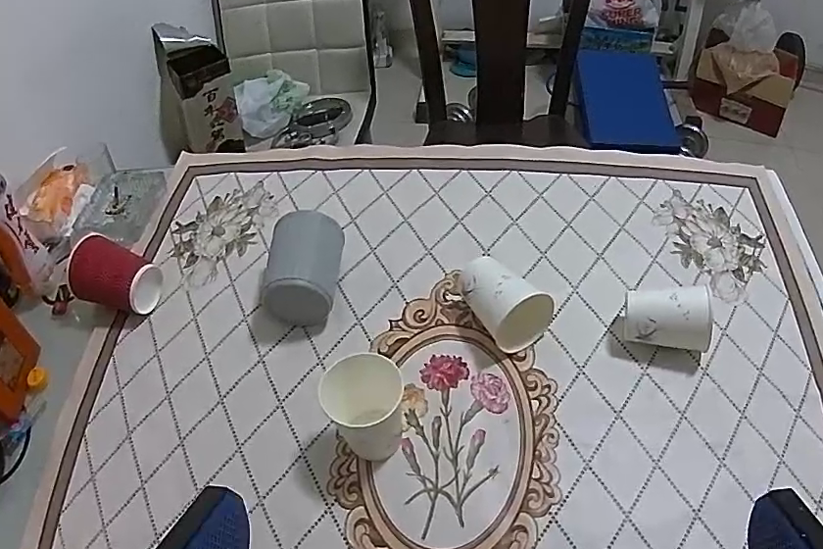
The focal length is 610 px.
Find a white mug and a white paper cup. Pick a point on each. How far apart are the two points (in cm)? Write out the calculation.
White mug: pixel (673, 315), depth ≈ 60.1 cm
White paper cup: pixel (514, 311), depth ≈ 59.4 cm
Gap across the image ≈ 16.3 cm
Depth gap = 60.1 - 59.4 = 0.7 cm
Total distance = sqrt(gap across the image^2 + depth gap^2) = sqrt(16.3^2 + 0.7^2) = 16.3 cm
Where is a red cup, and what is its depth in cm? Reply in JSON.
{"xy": [107, 275], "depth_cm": 60.9}
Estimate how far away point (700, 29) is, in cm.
214.1
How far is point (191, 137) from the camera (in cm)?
119.8
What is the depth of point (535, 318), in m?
0.623
